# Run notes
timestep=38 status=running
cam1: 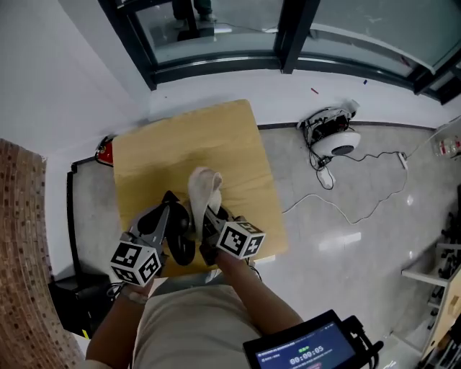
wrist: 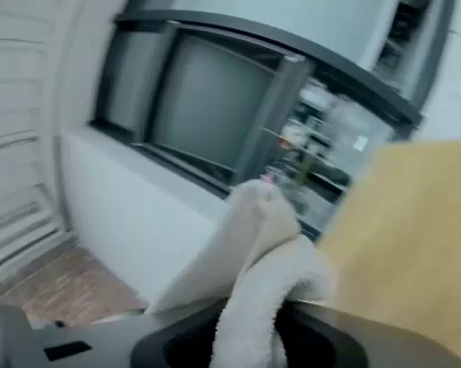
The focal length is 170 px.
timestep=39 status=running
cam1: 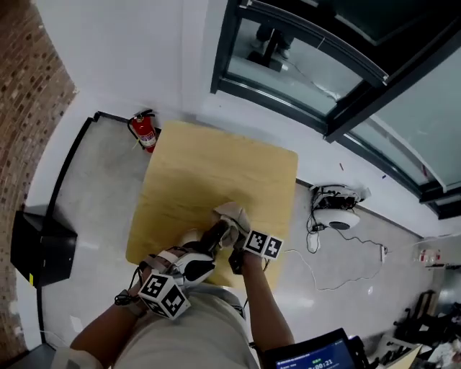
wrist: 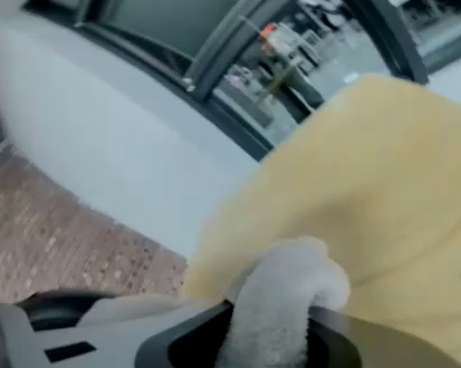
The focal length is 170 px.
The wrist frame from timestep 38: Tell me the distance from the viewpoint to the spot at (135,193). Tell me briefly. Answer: 36.3 in or so.
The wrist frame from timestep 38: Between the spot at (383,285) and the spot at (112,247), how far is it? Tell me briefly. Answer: 62.9 in
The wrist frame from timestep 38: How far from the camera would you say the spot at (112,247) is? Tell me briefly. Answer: Maybe 46.4 in.
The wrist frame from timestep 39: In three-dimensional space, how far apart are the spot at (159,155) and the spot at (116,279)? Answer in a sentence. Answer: That's roughly 41.5 in.
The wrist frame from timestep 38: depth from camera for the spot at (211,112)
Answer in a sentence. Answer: The camera is 45.6 in from the spot at (211,112).
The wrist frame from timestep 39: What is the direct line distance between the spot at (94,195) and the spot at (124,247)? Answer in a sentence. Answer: My estimate is 18.9 in.
